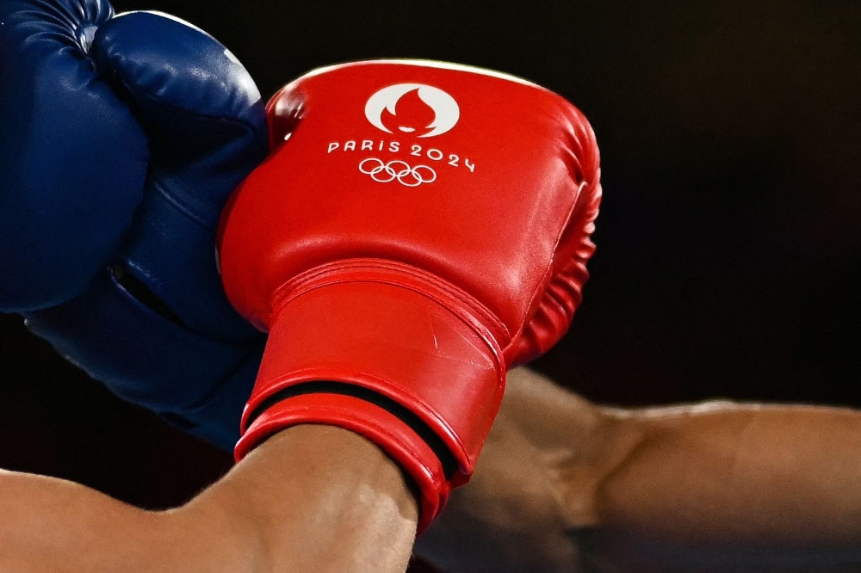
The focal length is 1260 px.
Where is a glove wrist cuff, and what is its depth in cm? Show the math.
Pixel: (381, 372)
Endpoints: (270, 336), (498, 409)
Size in pixels = √((498 − 270)² + (409 − 336)²) = 239 px
Real size ≈ 15.3 cm
Depth = focal length × real size / size in pixels = 1260 × 15.3 / 239 = 80.7 cm
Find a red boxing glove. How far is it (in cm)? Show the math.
Pixel: (409, 253)
Endpoints: (347, 425), (478, 70)
Size in pixels = √((478 − 347)² + (425 − 70)²) = 378 px
Real size ≈ 26.6 cm
Depth = focal length × real size / size in pixels = 1260 × 26.6 / 378 = 88.7 cm
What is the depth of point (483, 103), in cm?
97.8
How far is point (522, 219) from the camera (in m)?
0.90
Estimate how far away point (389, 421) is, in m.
0.78
